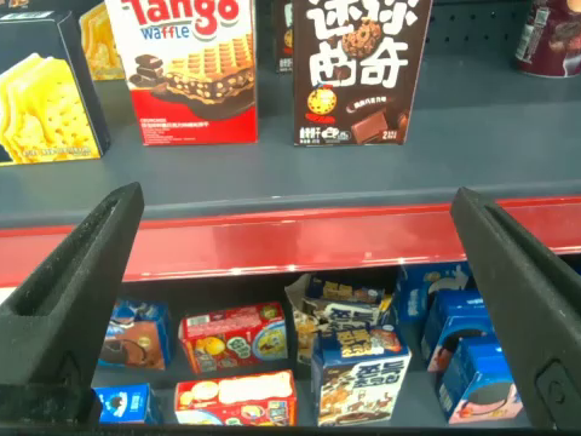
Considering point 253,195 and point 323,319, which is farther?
point 323,319

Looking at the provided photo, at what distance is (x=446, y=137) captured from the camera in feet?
1.091

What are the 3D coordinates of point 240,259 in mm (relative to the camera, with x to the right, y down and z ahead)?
(-34, 27, 259)

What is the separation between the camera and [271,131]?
13.18 inches

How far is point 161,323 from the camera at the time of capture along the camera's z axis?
1.770 feet

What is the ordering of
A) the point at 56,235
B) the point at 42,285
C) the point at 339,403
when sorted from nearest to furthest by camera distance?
the point at 42,285 < the point at 56,235 < the point at 339,403

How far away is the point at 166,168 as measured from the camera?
0.958 feet

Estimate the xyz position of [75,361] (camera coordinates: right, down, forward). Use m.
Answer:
(-0.045, 0.030, 0.079)

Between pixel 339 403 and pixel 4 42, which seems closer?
pixel 4 42

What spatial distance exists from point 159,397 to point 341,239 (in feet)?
1.382

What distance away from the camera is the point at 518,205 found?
266mm

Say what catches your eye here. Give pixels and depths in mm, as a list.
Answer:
- chips can (565, 36): 417 mm

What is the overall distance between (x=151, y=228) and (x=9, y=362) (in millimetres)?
188

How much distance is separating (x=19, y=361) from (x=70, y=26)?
0.274 m

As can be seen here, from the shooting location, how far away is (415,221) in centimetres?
26.1

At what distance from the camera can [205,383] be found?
476 mm

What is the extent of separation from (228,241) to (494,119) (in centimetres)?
26.8

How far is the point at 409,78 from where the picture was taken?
0.287 metres
